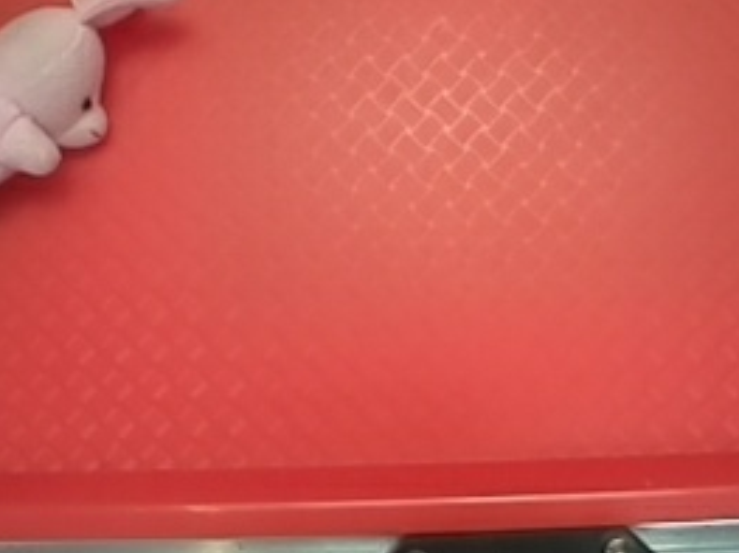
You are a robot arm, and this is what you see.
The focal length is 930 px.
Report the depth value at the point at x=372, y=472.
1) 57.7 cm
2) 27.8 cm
2
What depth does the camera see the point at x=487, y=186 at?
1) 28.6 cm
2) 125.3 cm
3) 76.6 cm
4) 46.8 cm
1
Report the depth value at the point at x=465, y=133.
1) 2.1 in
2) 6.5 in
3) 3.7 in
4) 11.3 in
4
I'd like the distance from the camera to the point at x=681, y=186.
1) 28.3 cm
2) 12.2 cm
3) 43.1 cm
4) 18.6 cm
1
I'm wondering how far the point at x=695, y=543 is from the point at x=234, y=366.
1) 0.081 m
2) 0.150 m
2
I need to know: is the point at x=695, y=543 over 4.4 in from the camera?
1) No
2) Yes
2
